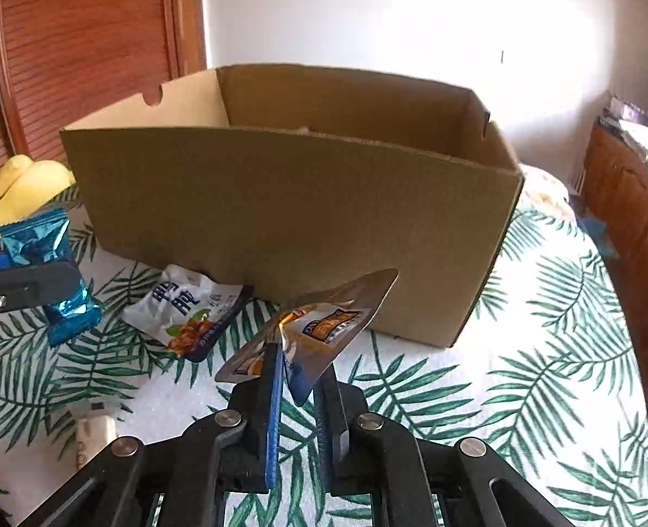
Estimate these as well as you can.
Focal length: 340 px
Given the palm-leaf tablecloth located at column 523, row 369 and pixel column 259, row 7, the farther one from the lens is pixel column 259, row 7.
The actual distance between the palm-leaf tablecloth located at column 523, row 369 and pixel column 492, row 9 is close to 194.9 centimetres.
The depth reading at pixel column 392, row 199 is 14.6 centimetres.
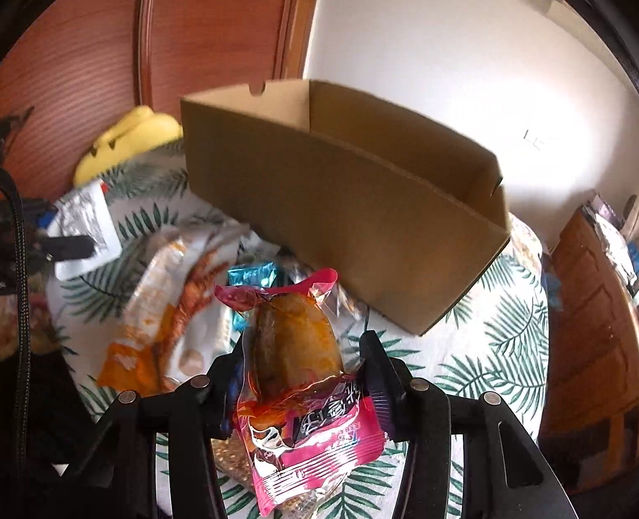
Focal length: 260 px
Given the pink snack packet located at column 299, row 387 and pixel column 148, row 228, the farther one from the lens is pixel column 148, row 228.
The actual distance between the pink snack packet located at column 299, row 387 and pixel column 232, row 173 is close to 19.3 centimetres.
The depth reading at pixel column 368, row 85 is 165.1 centimetres.
